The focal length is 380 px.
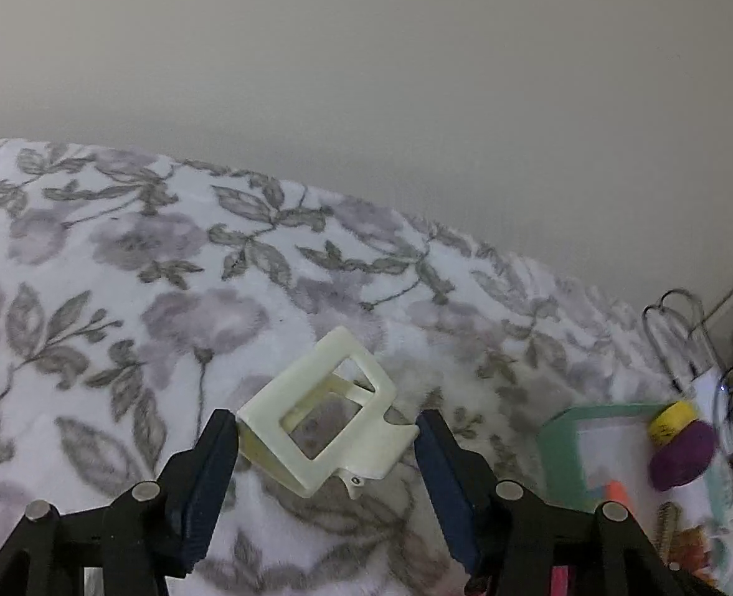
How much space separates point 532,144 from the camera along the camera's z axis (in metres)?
0.303

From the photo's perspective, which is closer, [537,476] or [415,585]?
[415,585]

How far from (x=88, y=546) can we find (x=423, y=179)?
0.337 meters

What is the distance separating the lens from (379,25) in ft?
0.779

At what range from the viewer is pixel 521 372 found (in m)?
0.238

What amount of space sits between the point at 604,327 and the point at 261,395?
34.2cm

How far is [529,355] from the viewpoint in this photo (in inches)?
9.88

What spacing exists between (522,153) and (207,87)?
0.278 metres

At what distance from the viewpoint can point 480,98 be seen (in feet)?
0.909

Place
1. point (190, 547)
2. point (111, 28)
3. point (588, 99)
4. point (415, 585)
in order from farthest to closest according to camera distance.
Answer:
point (588, 99) > point (111, 28) > point (415, 585) > point (190, 547)

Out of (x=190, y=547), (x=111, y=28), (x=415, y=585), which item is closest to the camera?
(x=190, y=547)

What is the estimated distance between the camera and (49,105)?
24.4 centimetres

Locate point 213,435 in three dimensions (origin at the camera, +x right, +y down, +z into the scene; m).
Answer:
(-0.039, 0.035, 0.089)

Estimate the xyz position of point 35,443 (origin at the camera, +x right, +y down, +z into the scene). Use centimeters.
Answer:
(-14.4, 6.3, 11.2)

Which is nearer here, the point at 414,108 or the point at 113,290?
the point at 113,290

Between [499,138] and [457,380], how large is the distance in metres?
0.214

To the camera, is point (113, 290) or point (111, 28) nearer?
point (113, 290)

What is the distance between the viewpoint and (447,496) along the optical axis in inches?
3.19

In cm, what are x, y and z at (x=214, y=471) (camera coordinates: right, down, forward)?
(-3.5, 4.1, 7.8)

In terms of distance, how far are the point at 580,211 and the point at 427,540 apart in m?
0.343

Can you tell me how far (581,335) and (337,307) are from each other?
222 millimetres

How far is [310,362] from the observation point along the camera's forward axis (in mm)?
119

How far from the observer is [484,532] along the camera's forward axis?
6.5cm
